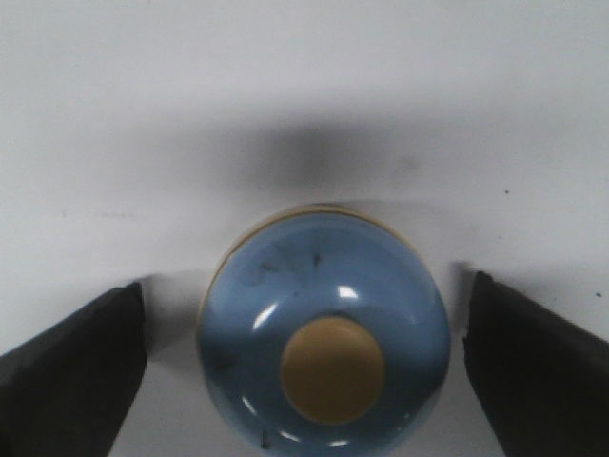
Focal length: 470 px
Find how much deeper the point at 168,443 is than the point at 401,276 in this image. 2.8 centimetres
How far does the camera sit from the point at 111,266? 13.0 centimetres
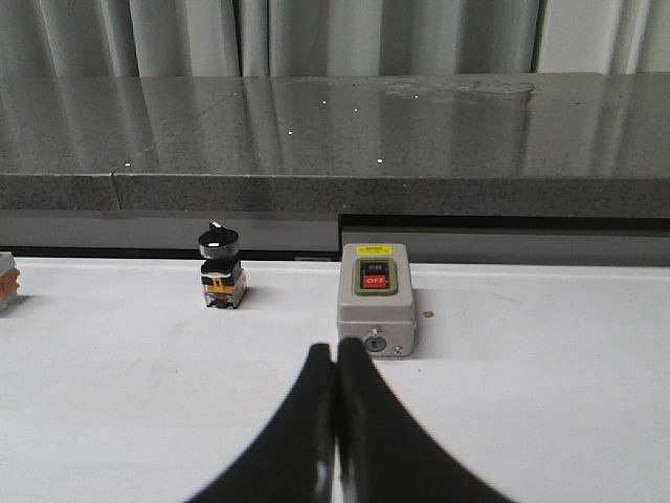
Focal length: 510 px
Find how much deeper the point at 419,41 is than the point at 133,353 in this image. 68.8 centimetres
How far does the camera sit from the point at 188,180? 50.4 centimetres
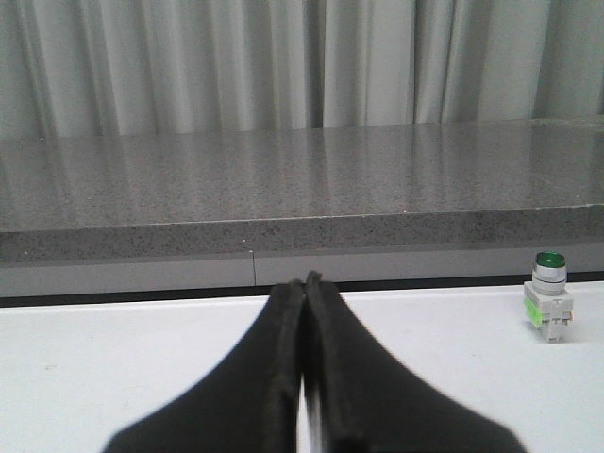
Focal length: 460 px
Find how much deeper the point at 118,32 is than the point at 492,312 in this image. 56.3 centimetres
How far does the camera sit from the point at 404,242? 52.1 centimetres
